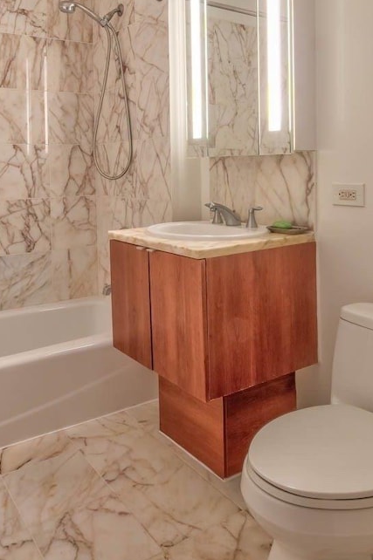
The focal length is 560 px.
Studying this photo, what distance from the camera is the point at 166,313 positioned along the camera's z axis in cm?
197

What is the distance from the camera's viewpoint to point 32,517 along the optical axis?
1834 mm

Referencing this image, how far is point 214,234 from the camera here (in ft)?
7.20

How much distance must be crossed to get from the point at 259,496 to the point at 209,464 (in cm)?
83

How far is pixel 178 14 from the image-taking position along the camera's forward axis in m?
2.58

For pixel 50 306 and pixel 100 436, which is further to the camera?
pixel 50 306

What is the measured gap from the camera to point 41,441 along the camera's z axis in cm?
231

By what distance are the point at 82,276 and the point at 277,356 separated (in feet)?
5.40

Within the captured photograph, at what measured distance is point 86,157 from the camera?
10.7ft

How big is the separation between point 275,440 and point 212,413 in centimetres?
61

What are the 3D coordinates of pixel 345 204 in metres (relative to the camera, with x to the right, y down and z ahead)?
(0.54, -0.26, 1.94)

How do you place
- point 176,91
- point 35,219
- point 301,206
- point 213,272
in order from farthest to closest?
point 35,219
point 176,91
point 301,206
point 213,272

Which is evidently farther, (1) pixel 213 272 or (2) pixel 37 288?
(2) pixel 37 288

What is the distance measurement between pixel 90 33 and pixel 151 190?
3.52 ft

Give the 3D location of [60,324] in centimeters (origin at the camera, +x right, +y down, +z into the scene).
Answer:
(-71, 25, 310)

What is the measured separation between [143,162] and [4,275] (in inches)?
38.3

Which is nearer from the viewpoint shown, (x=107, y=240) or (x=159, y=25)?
(x=159, y=25)

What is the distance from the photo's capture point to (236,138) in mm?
2301

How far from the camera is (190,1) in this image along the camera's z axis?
2.45 metres

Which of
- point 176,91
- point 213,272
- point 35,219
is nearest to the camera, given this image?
point 213,272

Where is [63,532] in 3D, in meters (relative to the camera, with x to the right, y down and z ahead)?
(-0.40, 0.82, 1.76)

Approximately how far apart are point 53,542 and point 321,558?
0.88 m

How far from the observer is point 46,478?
206 cm
